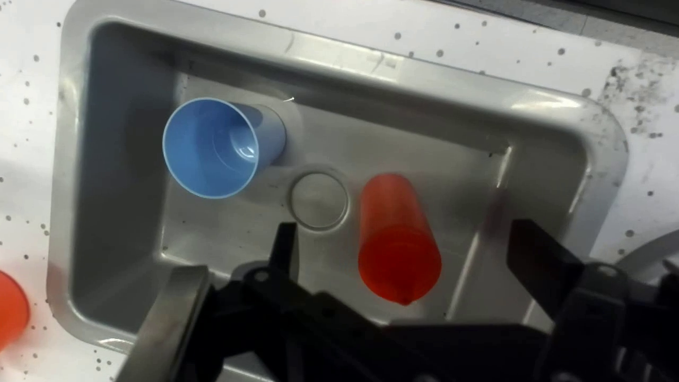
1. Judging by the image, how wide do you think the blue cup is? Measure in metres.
Probably around 0.058 meters.
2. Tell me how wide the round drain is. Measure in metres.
Somewhere near 0.039 meters.
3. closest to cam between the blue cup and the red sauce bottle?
I'd say the red sauce bottle.
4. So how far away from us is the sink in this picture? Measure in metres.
That's 0.165 meters.
